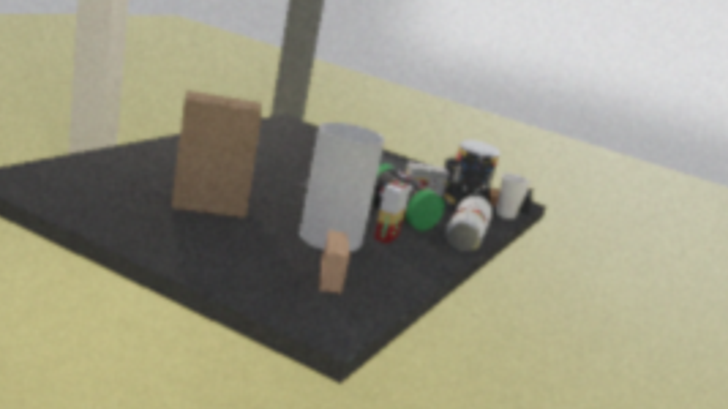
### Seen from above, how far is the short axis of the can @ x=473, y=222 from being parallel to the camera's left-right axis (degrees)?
12

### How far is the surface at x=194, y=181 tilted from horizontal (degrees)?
90

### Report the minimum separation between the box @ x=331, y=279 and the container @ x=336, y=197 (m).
0.055

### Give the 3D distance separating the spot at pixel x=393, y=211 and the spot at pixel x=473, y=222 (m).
0.124

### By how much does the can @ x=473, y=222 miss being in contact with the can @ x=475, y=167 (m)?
0.071

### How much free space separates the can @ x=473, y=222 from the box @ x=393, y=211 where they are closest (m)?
0.070

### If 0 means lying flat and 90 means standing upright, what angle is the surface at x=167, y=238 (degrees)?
0

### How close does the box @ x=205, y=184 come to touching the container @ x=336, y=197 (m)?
0.082

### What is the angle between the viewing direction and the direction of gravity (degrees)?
70

